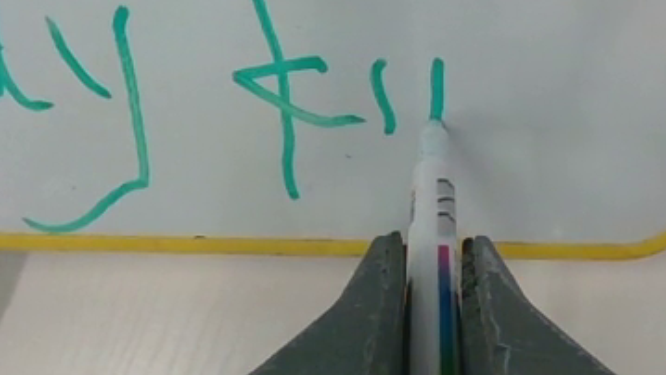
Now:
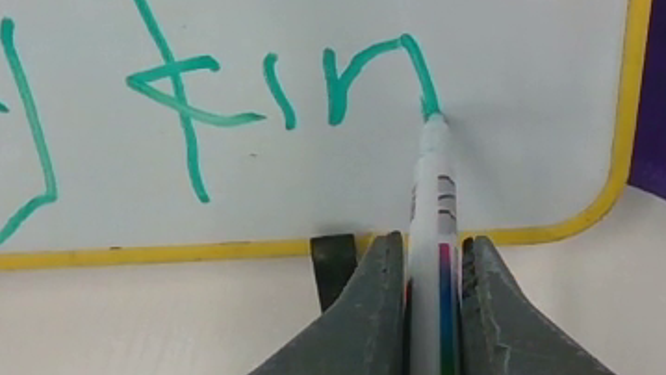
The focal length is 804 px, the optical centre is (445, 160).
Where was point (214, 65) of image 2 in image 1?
[322, 67]
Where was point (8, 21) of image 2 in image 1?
[123, 9]
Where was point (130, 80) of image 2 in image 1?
[237, 75]
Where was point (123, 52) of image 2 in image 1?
[233, 48]
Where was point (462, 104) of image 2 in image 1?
[554, 116]
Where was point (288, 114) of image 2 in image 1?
[388, 118]
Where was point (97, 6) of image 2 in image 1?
[214, 1]
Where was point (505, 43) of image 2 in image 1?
[614, 66]
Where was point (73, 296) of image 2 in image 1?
[147, 280]
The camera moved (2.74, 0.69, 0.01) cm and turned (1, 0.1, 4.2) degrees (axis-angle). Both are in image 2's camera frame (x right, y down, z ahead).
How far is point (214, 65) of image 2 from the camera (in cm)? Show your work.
In image 1: (322, 67)
Lens distortion: small
With the camera's turn undone = (322, 67) rotated by (-1, -0.1, -4.2) degrees = (315, 90)
Disparity in x = 315 − 214 = 101 px
Pixels from centre = 315 − 445 = -130 px
Depth = (focal length × move right − pixels from centre × move ahead) / disparity = (804 × 2.74 − (-130) × 0.01) / 101 = (2202.96 − (-1.3)) / 101 = 2204.26 / 101 = 21.8 cm
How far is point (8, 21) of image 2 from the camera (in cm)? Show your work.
In image 1: (123, 9)
Lens distortion: small
With the camera's turn undone = (123, 9) rotated by (-1, -0.1, -4.2) degrees = (113, 47)
Disparity in x = 113 − 8 = 105 px
Pixels from centre = 113 − 445 = -332 px
Depth = (focal length × move right − pixels from centre × move ahead) / disparity = (804 × 2.74 − (-332) × 0.01) / 105 = (2202.96 − (-3.32)) / 105 = 2206.28 / 105 = 21.0 cm
